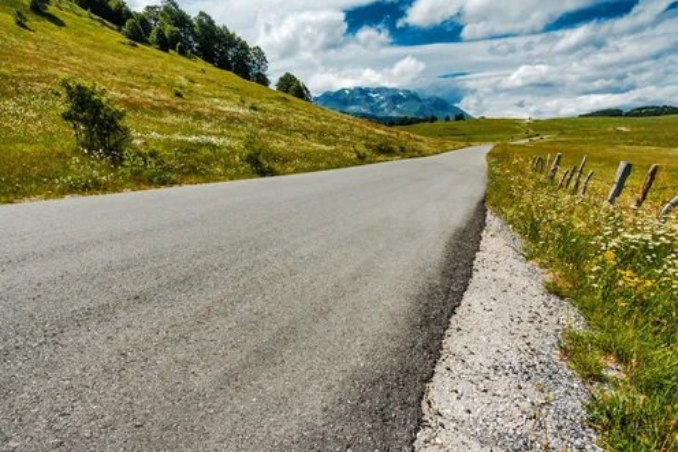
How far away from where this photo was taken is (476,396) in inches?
125

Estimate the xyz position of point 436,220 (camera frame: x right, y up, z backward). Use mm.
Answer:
(2773, 135, -9766)

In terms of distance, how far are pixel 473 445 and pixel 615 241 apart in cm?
520

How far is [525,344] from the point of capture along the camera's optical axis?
4.07 m

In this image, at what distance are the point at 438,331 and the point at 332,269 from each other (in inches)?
80.9

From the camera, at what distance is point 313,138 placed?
36262mm

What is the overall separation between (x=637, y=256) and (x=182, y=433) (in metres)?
7.66

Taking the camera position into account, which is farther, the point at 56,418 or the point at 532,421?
the point at 532,421

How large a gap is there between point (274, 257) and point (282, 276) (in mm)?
778

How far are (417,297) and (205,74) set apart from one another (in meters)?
73.9

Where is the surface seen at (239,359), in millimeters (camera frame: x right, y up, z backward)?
(-993, -1338, -3229)

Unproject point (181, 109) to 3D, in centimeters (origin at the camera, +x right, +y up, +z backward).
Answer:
(-1503, 1095, -3148)

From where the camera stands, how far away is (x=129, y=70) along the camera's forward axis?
45909 mm

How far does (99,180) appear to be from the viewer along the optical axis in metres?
10.8

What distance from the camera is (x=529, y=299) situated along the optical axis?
5.27 metres

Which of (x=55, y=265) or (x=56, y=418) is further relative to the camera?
(x=55, y=265)

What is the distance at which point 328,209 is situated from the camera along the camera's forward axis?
9.79 meters

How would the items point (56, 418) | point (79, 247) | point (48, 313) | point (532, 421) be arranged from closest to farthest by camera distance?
1. point (56, 418)
2. point (532, 421)
3. point (48, 313)
4. point (79, 247)

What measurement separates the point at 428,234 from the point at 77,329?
23.3ft

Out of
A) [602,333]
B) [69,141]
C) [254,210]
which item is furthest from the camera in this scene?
[69,141]

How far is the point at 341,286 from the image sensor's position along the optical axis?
16.8 feet

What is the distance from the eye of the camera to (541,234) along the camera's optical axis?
792 centimetres

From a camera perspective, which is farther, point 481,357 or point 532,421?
point 481,357
